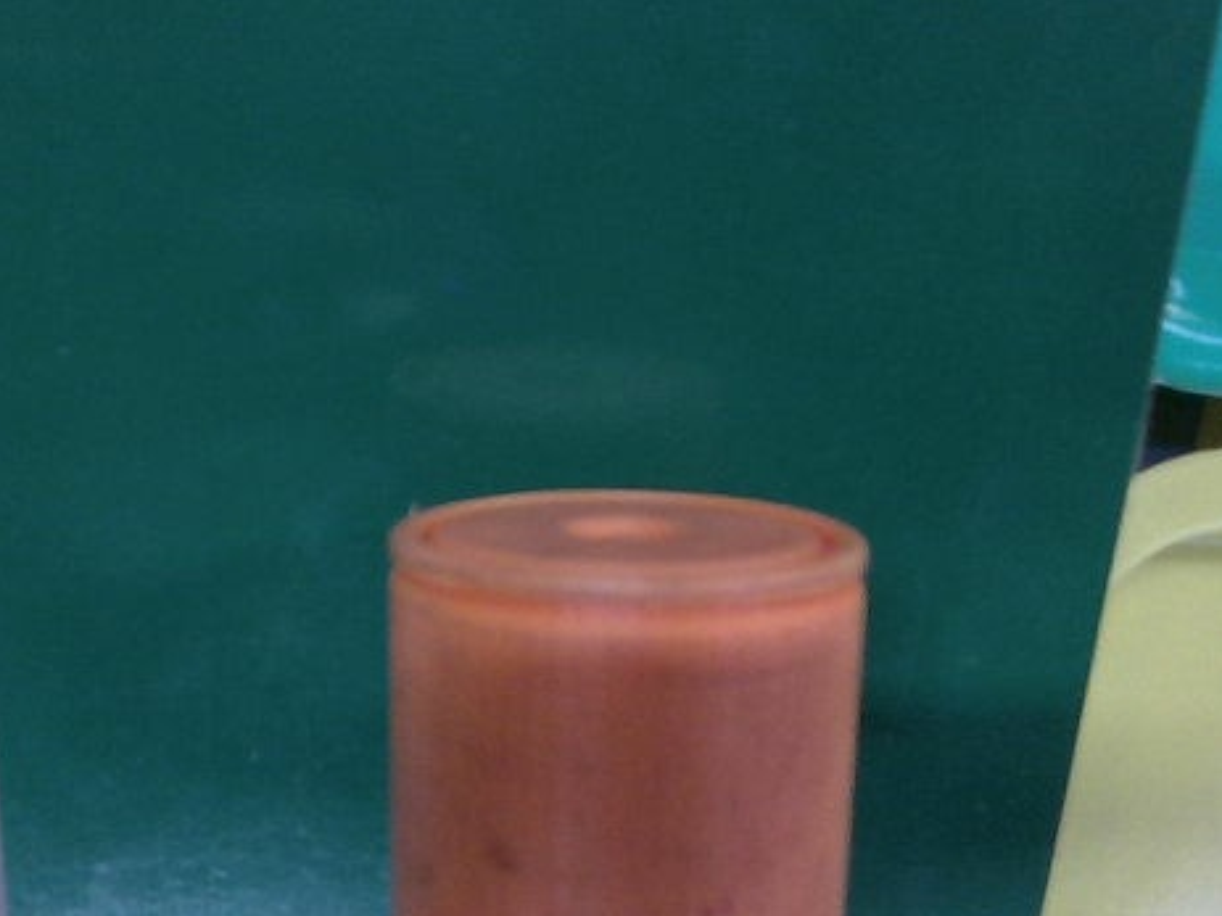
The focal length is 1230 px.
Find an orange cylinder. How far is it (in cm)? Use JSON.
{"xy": [629, 666], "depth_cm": 11.4}
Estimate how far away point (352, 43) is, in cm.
13.9
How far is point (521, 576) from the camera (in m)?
0.116
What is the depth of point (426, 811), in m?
0.125
